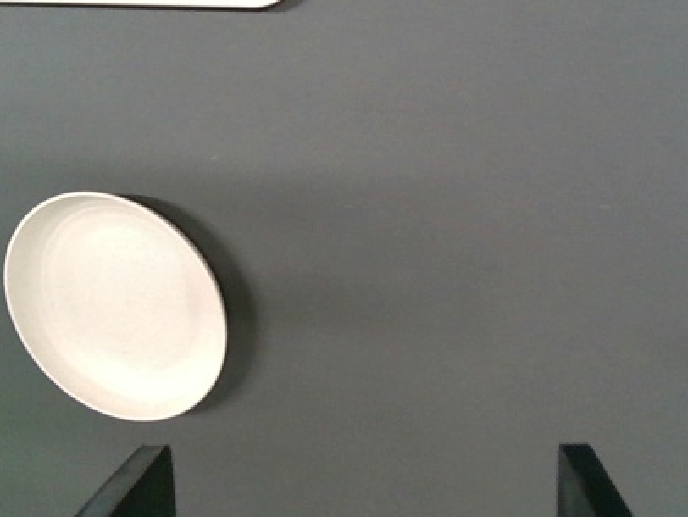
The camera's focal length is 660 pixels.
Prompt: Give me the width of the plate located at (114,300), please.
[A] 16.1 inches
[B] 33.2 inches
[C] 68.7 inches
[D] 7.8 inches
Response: D

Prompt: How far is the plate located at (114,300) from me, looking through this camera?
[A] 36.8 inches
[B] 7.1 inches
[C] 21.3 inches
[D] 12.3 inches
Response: C

